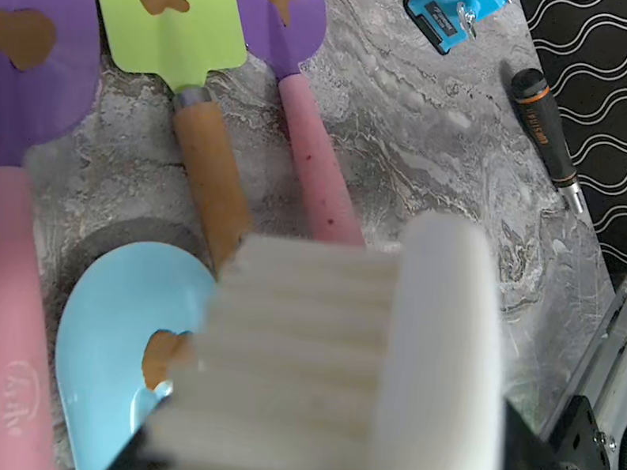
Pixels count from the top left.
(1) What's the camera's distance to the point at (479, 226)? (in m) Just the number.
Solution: 0.436
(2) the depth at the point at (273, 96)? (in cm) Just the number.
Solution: 30.3
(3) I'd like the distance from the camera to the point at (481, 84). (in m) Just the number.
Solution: 0.471
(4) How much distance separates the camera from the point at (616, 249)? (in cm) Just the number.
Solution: 62.9
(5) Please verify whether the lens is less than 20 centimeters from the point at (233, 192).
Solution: Nope.
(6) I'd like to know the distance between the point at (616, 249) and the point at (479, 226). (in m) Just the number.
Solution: 0.296
